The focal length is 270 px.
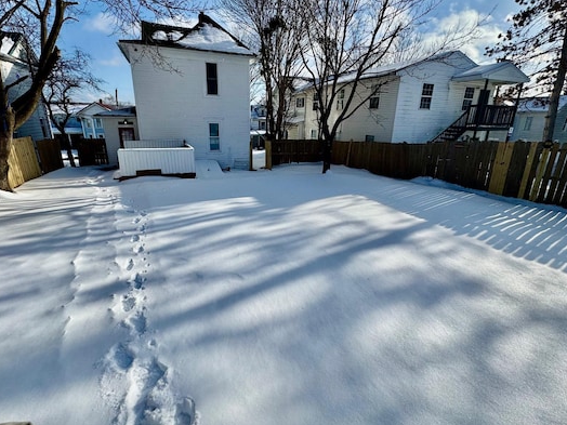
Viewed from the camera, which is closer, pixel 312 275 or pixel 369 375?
pixel 369 375

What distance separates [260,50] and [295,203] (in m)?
13.6

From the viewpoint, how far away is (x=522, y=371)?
7.03 feet

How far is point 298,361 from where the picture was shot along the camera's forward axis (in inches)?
84.3

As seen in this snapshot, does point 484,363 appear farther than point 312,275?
No

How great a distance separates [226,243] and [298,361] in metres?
2.25

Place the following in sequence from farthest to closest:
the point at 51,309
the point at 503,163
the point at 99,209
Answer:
the point at 503,163 → the point at 99,209 → the point at 51,309

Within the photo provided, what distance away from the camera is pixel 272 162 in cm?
1390

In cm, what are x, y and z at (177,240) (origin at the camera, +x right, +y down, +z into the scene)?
(-164, 43, 414)

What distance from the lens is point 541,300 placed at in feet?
9.84

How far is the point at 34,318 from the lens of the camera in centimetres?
239

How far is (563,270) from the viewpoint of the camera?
3.63 m

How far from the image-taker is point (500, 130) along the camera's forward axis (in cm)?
1701

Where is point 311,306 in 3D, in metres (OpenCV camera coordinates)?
(0.27, 0.95, 2.79)

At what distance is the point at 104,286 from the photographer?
2.91 metres

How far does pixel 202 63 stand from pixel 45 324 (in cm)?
1284

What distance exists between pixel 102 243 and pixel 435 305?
14.4 ft

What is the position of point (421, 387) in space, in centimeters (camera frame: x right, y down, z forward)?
(96, 123, 197)

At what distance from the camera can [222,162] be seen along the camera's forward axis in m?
13.8

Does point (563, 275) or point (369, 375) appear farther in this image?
point (563, 275)

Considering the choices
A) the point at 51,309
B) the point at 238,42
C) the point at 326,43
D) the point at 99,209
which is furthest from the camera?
the point at 238,42

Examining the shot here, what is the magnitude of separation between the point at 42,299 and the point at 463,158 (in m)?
9.84

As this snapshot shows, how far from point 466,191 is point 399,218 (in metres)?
3.95
